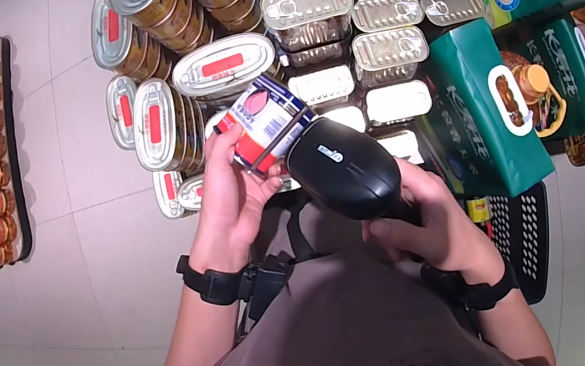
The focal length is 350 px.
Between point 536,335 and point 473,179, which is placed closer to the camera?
point 536,335

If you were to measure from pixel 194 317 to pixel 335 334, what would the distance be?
152 mm

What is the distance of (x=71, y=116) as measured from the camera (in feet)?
5.259

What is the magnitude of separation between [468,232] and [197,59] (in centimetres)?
39.8

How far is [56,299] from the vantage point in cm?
162.2

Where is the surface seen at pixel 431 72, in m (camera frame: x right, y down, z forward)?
(0.215, -0.171, 0.490)

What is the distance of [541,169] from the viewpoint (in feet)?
1.352

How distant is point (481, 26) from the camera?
407 millimetres

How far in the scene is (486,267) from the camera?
28.9 cm

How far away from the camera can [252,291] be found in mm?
347

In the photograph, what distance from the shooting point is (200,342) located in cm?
32.9

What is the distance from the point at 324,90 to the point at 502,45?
423 millimetres

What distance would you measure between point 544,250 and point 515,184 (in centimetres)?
68.9

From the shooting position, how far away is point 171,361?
1.074 ft

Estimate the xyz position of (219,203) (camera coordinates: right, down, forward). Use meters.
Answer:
(-0.069, 0.019, 0.328)

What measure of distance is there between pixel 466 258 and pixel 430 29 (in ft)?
1.001

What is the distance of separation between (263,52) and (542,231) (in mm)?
978

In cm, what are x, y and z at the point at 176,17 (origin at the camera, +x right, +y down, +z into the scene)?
(-13.0, -20.1, 37.0)

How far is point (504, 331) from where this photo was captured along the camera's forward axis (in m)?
0.294
